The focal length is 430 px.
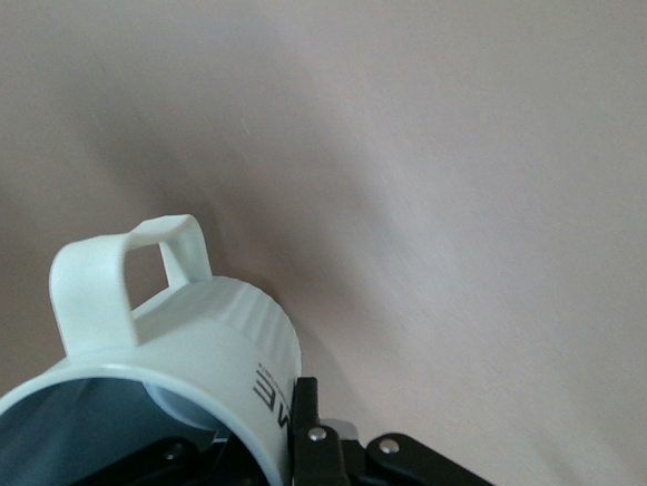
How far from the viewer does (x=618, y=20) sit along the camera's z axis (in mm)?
196

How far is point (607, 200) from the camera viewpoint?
0.673 feet

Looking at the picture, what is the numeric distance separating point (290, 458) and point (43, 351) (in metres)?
0.165

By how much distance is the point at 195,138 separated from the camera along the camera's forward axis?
20.2 cm

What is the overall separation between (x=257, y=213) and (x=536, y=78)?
14.4cm

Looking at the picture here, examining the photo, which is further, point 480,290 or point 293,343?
point 480,290

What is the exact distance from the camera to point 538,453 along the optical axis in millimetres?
220

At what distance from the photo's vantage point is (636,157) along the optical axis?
203 millimetres

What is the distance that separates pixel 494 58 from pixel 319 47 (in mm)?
81

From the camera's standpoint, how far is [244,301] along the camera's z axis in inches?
6.47

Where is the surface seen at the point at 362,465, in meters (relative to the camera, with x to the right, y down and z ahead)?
(0.010, 0.057, 0.110)

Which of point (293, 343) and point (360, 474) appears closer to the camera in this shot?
point (360, 474)

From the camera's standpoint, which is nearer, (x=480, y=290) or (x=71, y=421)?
(x=71, y=421)

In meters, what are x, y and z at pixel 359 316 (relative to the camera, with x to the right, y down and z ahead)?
(0.017, 0.036, 0.212)

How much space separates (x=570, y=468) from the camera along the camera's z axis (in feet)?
0.726

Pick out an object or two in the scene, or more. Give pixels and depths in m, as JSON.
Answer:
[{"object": "cup", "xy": [192, 347], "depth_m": 0.117}]

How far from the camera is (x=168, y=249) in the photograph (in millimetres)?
174

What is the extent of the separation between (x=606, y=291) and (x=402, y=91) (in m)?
0.139
